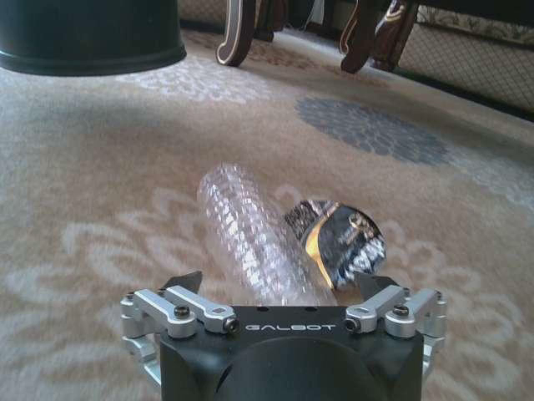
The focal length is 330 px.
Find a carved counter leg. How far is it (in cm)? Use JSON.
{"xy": [238, 28], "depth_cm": 90.8}
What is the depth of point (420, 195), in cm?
49.3
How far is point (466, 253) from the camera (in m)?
0.384
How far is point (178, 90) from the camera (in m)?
0.665
